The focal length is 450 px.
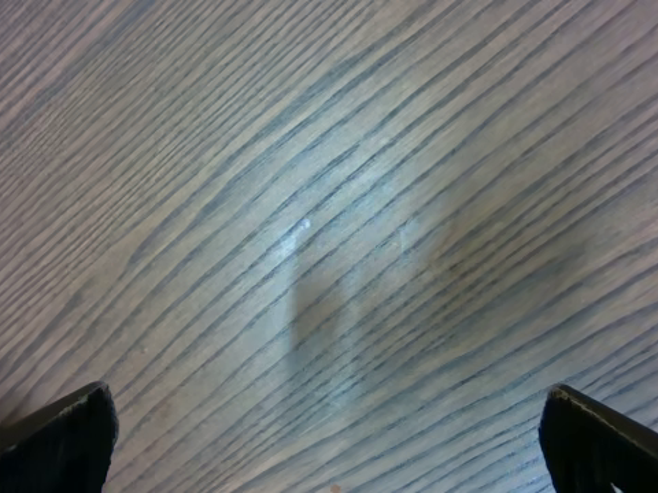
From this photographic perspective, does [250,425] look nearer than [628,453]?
No

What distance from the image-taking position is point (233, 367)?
0.664 feet

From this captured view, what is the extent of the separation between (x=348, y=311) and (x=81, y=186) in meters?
0.139

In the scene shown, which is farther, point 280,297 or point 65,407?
point 280,297

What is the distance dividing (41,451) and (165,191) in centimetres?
14.6

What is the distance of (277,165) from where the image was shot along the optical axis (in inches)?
7.58

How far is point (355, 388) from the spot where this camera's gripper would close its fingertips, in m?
0.103

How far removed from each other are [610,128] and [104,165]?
0.216m

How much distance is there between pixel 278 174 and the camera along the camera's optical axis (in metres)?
0.193

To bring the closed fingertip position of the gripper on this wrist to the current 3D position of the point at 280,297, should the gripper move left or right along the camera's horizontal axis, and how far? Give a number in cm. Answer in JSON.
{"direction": "left", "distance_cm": 2.1}

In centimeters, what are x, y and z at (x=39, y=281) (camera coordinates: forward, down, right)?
(21.7, 1.7, -14.3)

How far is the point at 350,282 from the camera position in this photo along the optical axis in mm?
191

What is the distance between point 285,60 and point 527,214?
11.8 cm

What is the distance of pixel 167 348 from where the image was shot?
207 mm

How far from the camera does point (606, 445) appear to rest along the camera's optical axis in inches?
2.90

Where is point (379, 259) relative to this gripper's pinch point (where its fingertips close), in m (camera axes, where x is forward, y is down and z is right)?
(0.093, -0.029, 0.022)

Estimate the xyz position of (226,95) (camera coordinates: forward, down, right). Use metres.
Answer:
(0.194, -0.066, -0.045)

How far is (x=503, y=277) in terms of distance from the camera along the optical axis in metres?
0.180

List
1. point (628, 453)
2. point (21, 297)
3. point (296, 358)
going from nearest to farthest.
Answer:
point (628, 453)
point (296, 358)
point (21, 297)

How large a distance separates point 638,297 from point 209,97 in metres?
0.195

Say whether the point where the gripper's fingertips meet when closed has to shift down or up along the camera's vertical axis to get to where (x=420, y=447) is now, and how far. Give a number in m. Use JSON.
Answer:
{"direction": "down", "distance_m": 0.051}

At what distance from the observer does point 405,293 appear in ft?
0.613

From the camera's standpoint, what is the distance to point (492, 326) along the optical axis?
0.596 ft

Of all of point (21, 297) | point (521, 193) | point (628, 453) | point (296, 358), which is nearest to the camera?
point (628, 453)

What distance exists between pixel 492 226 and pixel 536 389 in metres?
0.069

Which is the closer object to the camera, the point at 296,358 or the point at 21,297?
the point at 296,358

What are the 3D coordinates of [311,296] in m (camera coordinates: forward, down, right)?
(0.194, 0.022, -0.007)
